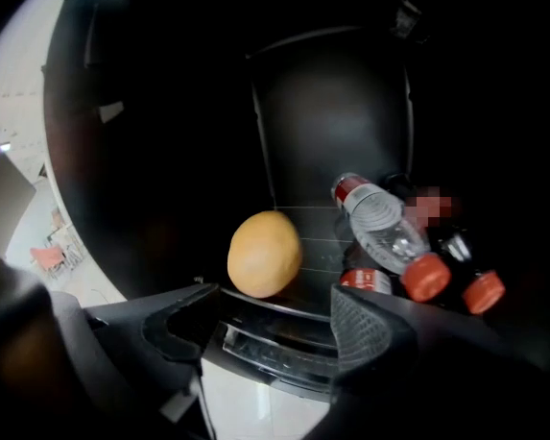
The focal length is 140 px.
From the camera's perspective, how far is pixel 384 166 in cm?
22.6

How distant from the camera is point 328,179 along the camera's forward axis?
28.2 centimetres

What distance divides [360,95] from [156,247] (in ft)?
1.216

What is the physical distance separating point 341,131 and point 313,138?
5.4 centimetres

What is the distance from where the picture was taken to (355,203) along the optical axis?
0.175 metres

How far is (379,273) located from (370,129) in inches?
9.28

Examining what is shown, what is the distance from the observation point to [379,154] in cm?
22.0

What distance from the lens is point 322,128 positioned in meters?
0.239

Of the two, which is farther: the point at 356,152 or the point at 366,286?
the point at 356,152

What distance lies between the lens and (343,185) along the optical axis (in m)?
0.223

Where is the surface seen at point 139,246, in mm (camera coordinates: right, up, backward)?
(-133, -27, -110)

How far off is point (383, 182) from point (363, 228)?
5.86 inches

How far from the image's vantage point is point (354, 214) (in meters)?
0.173

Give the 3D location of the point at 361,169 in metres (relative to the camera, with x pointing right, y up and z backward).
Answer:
(0.165, 0.095, -0.247)

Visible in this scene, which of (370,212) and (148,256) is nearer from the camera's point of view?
(148,256)

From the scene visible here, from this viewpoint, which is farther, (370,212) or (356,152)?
(356,152)

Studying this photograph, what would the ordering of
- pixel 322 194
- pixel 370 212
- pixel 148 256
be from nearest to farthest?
pixel 148 256 < pixel 370 212 < pixel 322 194

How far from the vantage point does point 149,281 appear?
0.120m

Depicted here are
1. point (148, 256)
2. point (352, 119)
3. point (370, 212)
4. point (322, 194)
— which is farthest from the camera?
point (322, 194)

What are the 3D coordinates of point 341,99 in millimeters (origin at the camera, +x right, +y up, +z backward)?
(118, 211, -199)

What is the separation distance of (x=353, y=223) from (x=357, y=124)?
18.3 centimetres

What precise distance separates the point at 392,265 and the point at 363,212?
0.071m

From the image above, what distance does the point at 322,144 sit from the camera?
0.838ft
